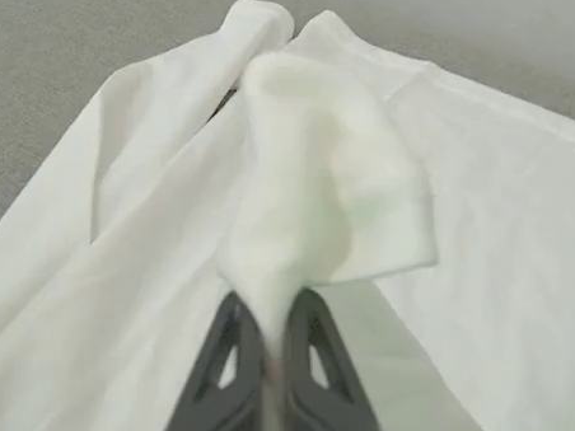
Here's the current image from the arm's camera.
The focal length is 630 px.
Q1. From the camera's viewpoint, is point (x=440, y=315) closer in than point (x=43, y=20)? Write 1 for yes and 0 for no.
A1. 1

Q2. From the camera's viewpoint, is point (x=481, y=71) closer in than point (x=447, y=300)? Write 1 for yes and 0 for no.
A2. 0

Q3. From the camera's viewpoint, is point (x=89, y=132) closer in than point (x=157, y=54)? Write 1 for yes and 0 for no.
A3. 1

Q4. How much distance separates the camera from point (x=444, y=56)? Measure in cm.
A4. 43.6 cm.

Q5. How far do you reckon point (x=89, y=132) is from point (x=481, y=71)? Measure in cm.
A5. 25.6 cm.

